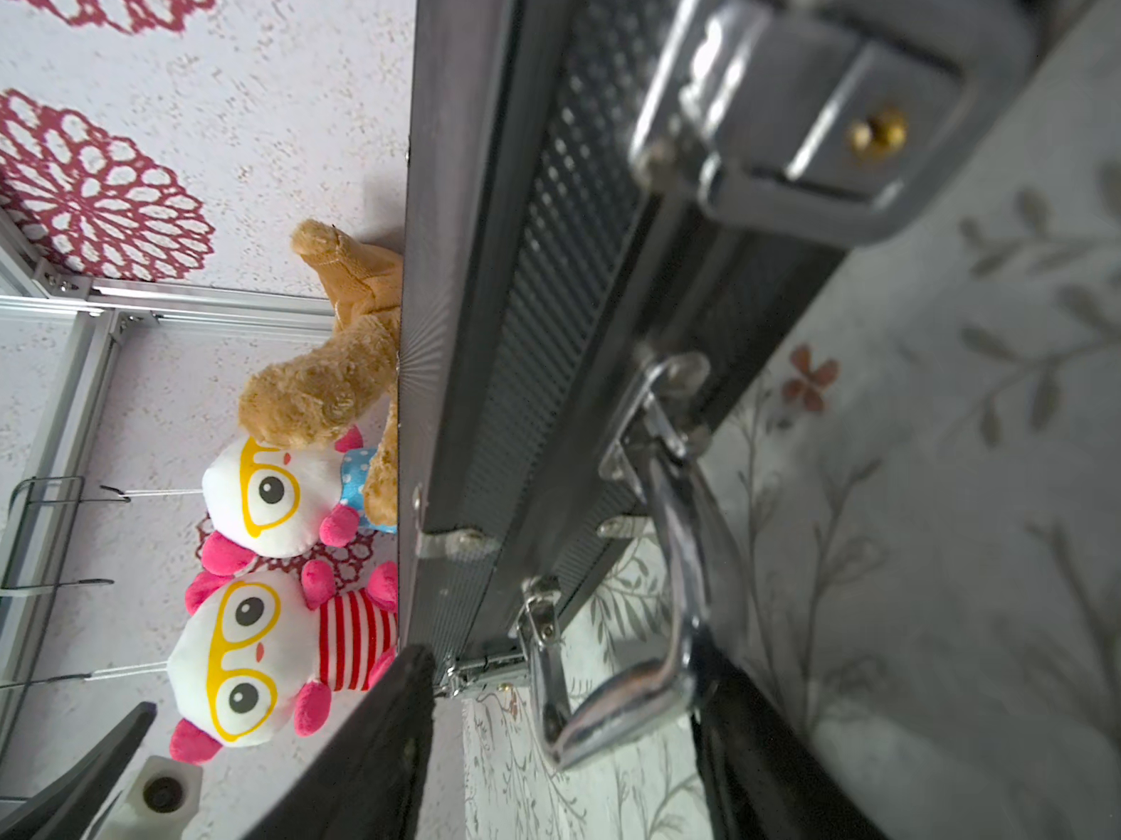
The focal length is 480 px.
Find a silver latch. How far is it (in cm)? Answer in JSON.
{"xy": [822, 106], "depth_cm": 4.9}
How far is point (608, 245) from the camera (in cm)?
6.4
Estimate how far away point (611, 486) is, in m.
0.108
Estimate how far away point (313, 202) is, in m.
0.474
